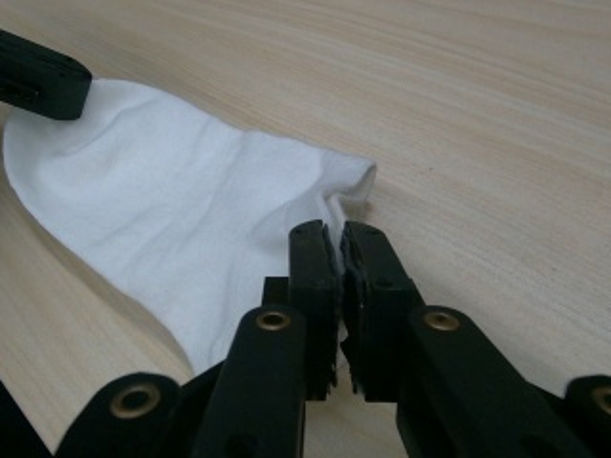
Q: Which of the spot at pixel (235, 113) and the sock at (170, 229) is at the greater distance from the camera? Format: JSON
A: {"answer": "spot at pixel (235, 113)"}
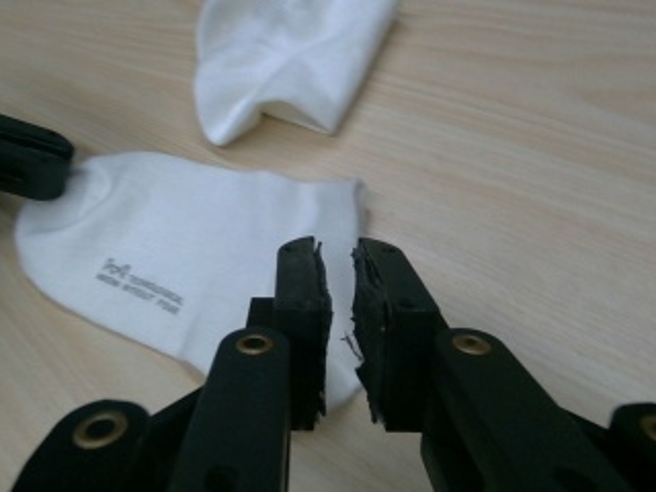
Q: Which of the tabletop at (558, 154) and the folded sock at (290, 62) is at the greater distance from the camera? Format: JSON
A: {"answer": "folded sock"}
